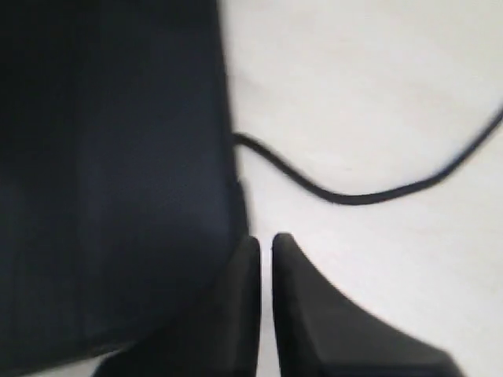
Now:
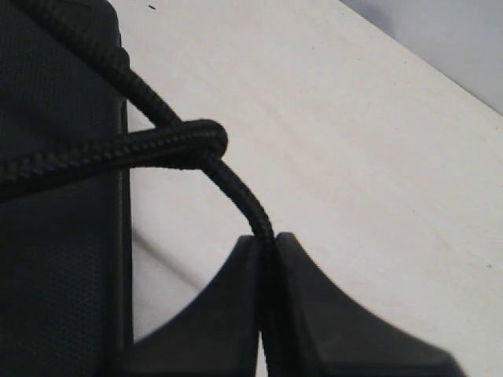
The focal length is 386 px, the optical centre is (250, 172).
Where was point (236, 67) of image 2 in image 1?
out of view
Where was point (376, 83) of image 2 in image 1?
out of view
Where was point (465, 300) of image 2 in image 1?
out of view
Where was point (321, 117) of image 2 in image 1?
out of view
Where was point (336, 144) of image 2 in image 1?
out of view
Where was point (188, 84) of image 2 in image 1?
out of view
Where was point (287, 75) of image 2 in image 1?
out of view
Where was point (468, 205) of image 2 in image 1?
out of view
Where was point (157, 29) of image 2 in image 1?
out of view
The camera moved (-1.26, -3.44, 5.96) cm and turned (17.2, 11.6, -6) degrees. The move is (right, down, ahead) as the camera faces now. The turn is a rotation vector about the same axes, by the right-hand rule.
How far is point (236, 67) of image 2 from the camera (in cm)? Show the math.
In image 1: out of view, so can't triangulate
Depth by eye ≈ 28.6 cm
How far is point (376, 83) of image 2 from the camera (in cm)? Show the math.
In image 1: out of view, so can't triangulate
Depth by eye ≈ 33.0 cm
